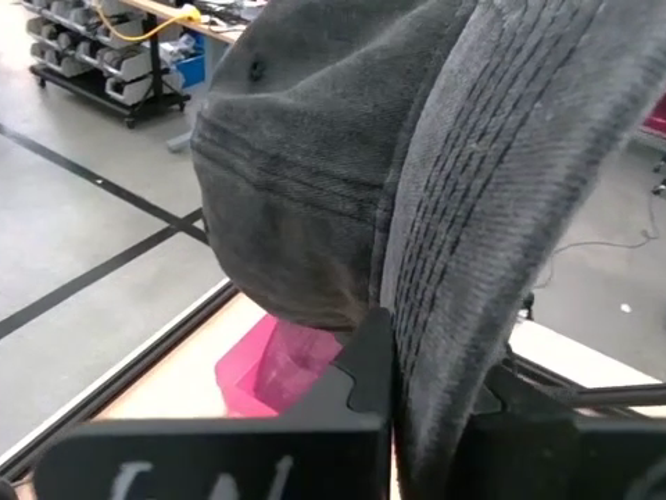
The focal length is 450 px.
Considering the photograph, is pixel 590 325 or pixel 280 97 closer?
pixel 280 97

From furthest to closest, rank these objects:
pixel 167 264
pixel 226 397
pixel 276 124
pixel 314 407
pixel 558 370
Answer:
pixel 167 264, pixel 558 370, pixel 226 397, pixel 276 124, pixel 314 407

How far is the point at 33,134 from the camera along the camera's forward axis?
2713mm

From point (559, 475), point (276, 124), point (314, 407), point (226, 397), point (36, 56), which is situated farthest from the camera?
point (36, 56)

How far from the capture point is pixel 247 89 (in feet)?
0.514

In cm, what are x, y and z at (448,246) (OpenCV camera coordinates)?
(2.1, -0.1, 8.0)

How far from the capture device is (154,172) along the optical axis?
259.7cm

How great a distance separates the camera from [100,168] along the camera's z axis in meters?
2.543

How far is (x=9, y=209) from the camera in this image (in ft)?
7.135

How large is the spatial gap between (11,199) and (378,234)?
262.3 cm

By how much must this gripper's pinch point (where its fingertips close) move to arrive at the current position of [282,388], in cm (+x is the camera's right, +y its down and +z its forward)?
(-8.2, 15.9, 47.7)

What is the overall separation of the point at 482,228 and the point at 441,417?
3.1 cm

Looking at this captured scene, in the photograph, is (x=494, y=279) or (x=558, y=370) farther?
(x=558, y=370)

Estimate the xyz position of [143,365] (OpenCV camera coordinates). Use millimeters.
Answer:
(-257, 158, 624)

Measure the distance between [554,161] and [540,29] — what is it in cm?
2.7

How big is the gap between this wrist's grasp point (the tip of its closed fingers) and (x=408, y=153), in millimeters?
47

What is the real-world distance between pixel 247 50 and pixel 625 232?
3486 mm

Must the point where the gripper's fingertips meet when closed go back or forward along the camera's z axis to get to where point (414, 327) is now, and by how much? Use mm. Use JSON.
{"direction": "back", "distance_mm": 23}

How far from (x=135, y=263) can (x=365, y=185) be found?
2070 millimetres

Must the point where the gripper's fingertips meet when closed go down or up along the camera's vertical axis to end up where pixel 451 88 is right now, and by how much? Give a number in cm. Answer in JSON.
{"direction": "up", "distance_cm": 5.6}

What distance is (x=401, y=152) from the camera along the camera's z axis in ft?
0.405

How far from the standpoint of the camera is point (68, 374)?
5.072ft

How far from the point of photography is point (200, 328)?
2.287 feet

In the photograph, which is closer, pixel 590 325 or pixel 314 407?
pixel 314 407

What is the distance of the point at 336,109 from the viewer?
13.4cm

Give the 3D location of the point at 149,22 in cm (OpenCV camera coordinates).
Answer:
(-104.0, -128.9, 261.1)

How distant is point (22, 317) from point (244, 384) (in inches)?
59.92
